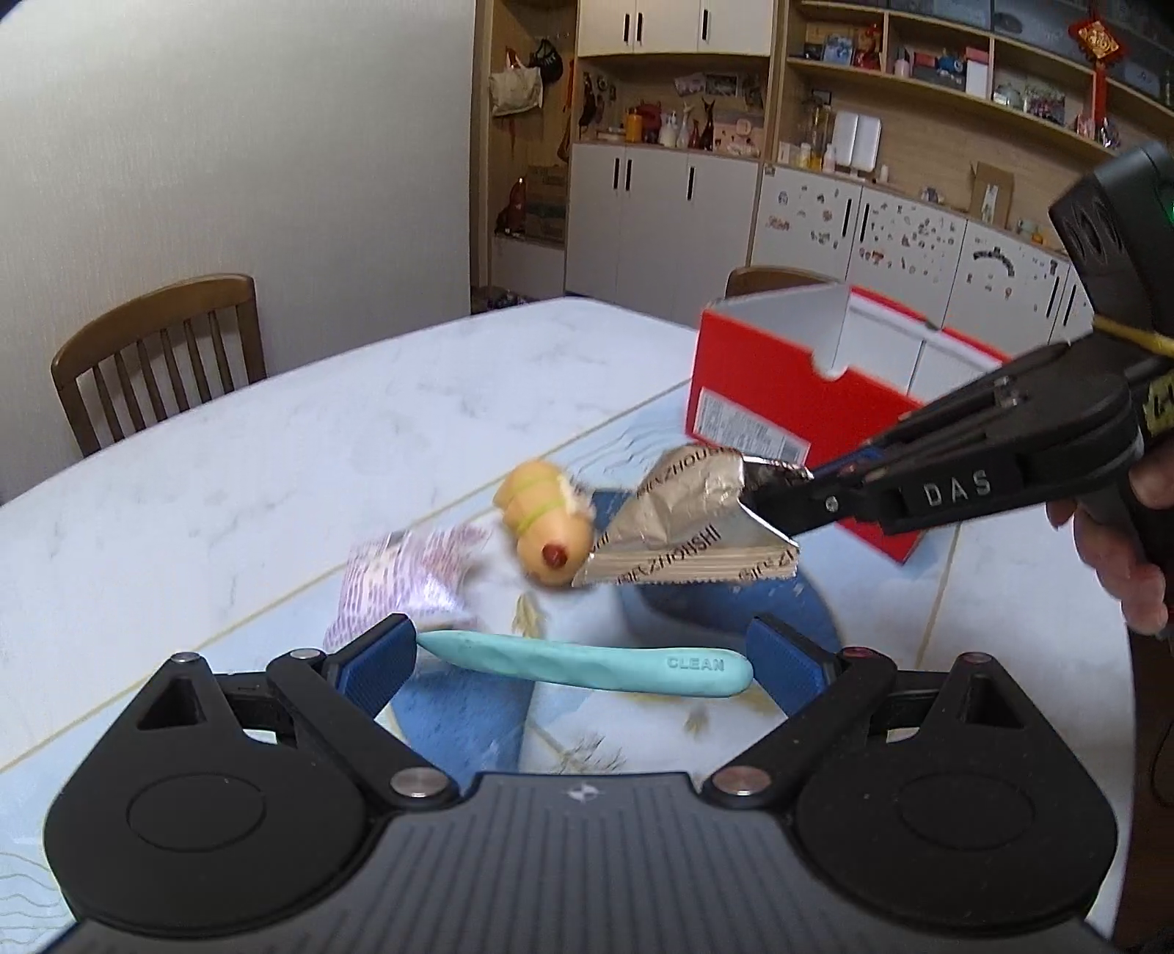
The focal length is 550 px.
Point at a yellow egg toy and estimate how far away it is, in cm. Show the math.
Pixel: (548, 514)
Edges: (516, 537), (589, 503)
Apparent size = sqrt((589 - 516)^2 + (537 - 503)^2) = 81 px
Physical size: about 4.3 cm
Depth = focal length * physical size / apparent size = 550 * 4.3 / 81 = 29.2 cm
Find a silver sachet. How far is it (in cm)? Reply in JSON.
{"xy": [687, 525], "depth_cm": 19.6}
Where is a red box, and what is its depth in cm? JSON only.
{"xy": [800, 372], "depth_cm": 34.0}
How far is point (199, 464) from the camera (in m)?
0.372
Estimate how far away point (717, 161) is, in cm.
190.5
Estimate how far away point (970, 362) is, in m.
0.451
